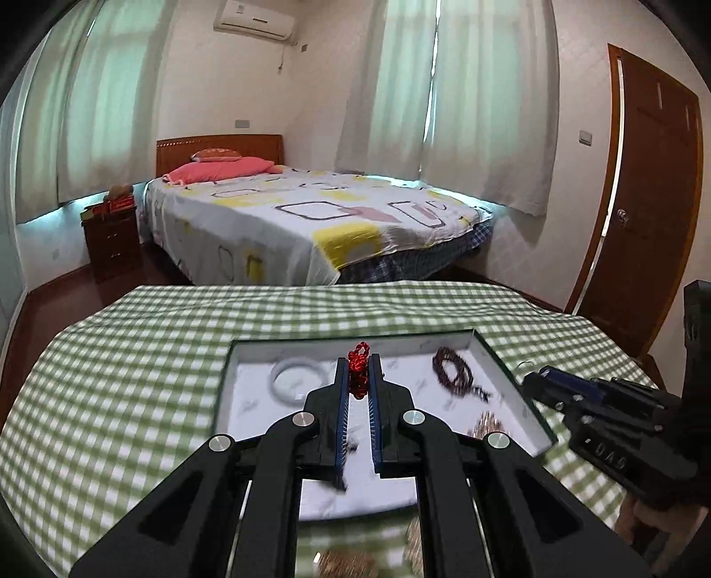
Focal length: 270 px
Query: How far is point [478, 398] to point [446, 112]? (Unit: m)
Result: Approx. 1.809 metres.
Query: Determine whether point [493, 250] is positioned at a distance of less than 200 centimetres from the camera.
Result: Yes.
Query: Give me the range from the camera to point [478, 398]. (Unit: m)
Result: Approx. 0.299 metres.
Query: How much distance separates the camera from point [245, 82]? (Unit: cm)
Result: Approx. 187.9 centimetres.
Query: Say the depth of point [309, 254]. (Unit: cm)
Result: Approx. 56.9 centimetres.
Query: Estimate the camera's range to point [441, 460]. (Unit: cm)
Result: Approx. 5.6 centimetres.
